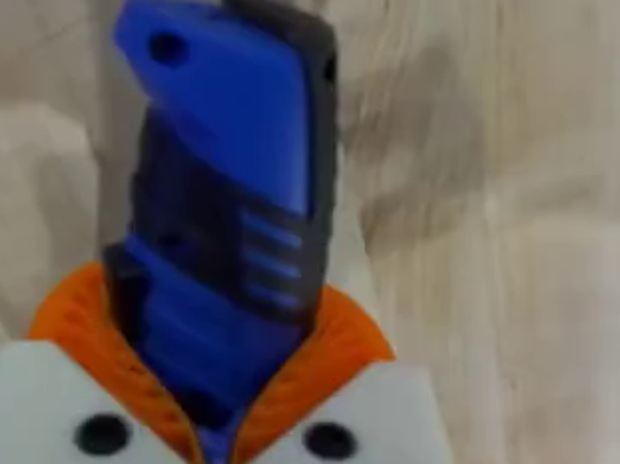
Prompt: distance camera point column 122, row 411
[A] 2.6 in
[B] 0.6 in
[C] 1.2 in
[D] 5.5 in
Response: D

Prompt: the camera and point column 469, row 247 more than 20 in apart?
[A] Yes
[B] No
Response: B

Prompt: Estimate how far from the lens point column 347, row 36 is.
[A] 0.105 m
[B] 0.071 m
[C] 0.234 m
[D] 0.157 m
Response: C

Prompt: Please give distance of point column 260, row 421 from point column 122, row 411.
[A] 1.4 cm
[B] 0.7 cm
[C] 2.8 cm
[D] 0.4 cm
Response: C

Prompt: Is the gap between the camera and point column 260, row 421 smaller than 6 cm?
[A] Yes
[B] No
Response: B

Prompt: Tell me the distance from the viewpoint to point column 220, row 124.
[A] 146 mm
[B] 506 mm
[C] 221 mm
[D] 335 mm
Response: A

